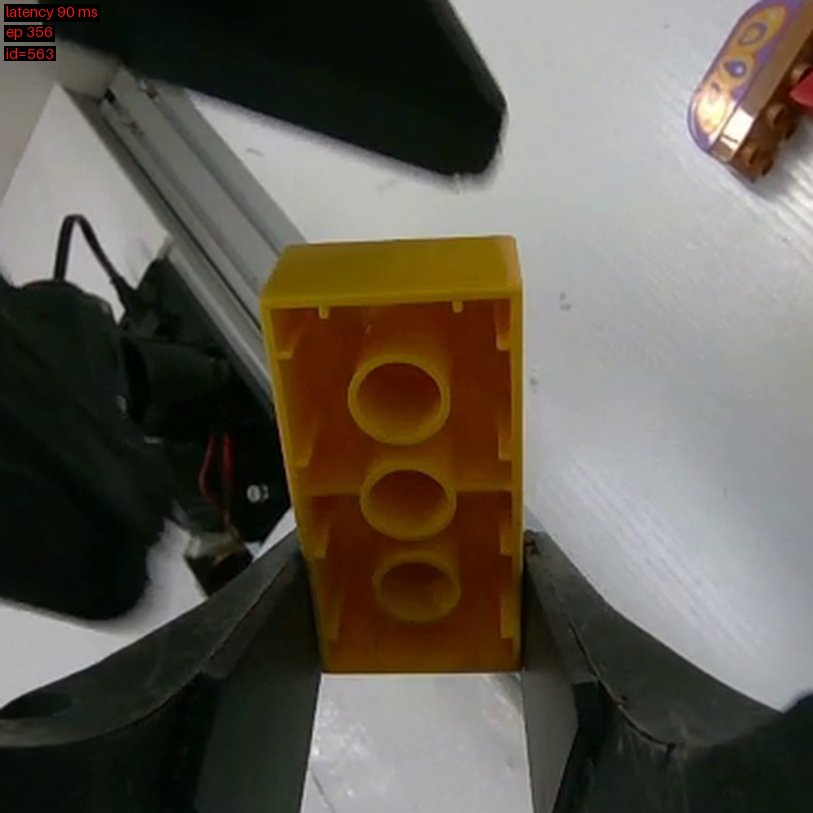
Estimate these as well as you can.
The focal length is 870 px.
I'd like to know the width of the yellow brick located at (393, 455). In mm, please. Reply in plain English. The breadth of the yellow brick located at (393, 455) is about 31 mm.
